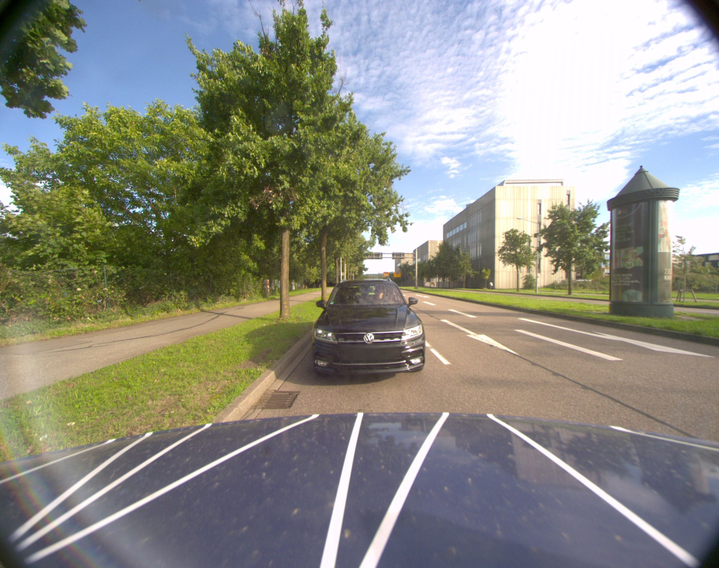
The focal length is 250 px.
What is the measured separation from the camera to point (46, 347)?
5883 millimetres

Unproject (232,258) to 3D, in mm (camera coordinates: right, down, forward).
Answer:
(-7778, -1690, 15255)

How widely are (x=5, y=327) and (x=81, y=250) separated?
390 centimetres

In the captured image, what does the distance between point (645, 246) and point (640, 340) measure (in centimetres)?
424

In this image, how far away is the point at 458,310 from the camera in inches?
549

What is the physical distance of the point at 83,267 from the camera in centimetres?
900

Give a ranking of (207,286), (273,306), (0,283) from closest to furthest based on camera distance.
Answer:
(0,283), (207,286), (273,306)

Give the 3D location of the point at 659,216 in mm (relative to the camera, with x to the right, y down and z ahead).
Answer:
(9973, -2339, 8426)

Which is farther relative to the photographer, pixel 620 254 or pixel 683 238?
pixel 683 238

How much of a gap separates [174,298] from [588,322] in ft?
51.7

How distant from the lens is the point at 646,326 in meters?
7.19

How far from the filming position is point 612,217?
962 cm

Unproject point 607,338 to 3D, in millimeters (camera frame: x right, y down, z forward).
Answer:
(6728, 1419, 6896)

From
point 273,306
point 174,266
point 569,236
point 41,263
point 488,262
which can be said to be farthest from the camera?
point 488,262

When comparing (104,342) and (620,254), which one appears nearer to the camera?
(104,342)

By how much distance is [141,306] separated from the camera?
10137 mm

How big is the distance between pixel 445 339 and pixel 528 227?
207ft

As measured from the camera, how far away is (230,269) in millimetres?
15056

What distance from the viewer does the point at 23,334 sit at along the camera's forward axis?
589 centimetres

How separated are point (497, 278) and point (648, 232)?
175ft

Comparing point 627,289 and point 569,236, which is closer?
point 627,289

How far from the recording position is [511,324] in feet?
30.6

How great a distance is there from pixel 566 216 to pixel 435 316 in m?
26.6
